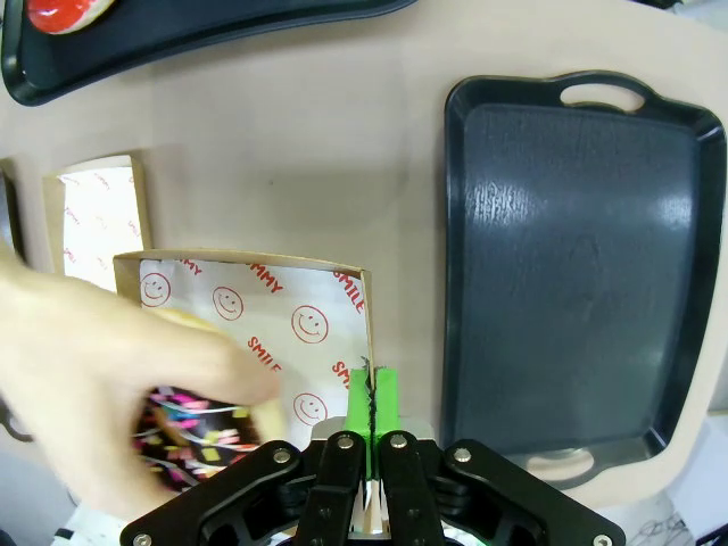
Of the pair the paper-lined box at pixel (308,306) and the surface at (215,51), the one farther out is the surface at (215,51).
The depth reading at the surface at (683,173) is 30.8 cm.
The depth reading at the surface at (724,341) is 35.9 cm.
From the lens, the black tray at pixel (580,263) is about 34.1 cm away.
